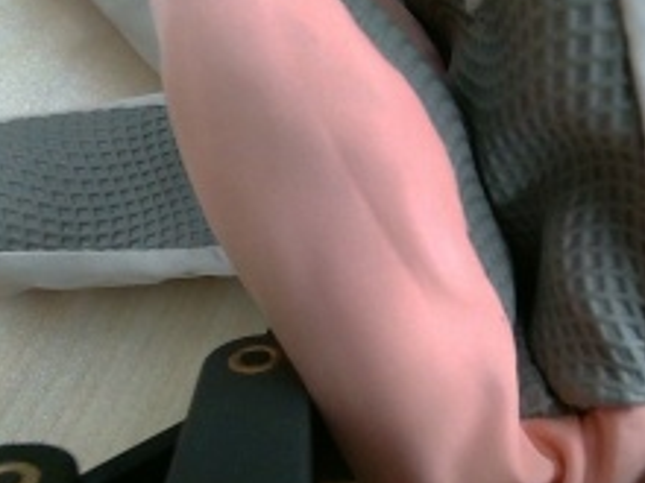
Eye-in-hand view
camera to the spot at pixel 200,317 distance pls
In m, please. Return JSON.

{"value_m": 0.115}

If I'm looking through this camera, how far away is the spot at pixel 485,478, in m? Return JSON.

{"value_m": 0.065}

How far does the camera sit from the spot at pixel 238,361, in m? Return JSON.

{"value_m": 0.077}

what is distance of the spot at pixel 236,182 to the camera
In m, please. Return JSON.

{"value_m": 0.059}

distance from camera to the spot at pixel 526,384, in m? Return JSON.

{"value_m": 0.069}

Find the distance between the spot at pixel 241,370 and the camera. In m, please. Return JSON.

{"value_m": 0.075}

